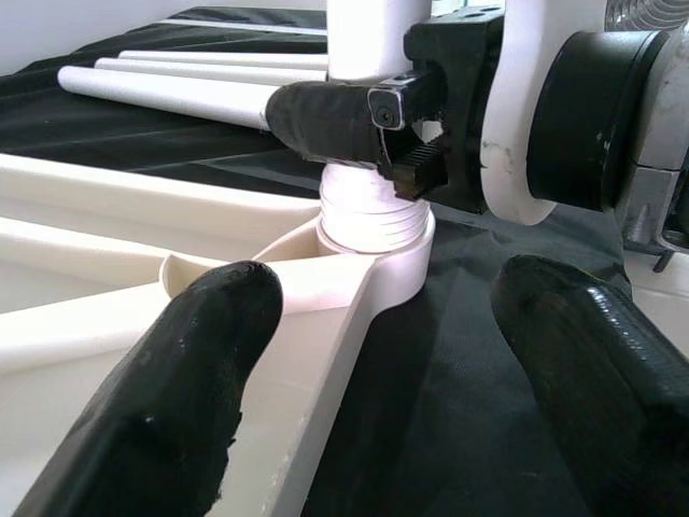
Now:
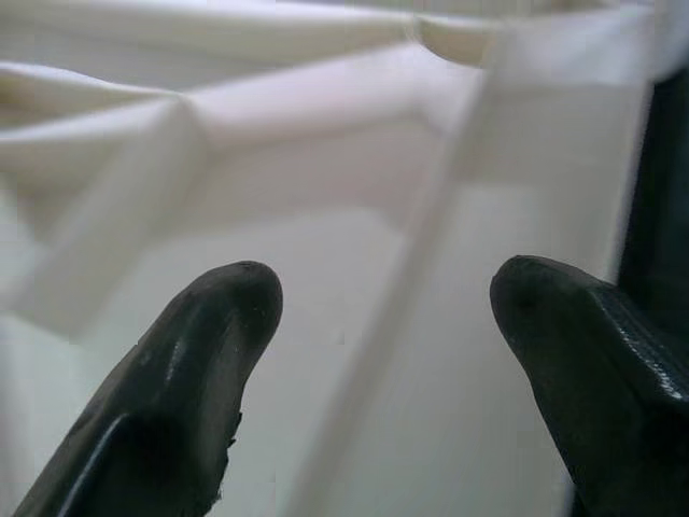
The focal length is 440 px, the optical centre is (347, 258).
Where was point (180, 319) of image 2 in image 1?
on the gripper
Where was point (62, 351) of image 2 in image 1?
out of view
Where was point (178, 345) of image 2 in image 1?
on the gripper
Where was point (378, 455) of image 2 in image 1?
out of view
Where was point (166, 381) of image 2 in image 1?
on the gripper
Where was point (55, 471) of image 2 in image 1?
on the gripper
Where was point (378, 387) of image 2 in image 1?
out of view
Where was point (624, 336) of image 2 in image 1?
on the gripper
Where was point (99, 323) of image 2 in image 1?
out of view
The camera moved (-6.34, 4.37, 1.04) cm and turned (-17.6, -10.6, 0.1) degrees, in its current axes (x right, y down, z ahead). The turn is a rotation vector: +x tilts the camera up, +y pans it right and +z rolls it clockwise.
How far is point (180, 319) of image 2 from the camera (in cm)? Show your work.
In image 1: it moves with the camera, so can't triangulate
Depth by eye ≈ 6.8 cm
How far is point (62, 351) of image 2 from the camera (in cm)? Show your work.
In image 1: out of view, so can't triangulate
Depth by eye ≈ 19.9 cm
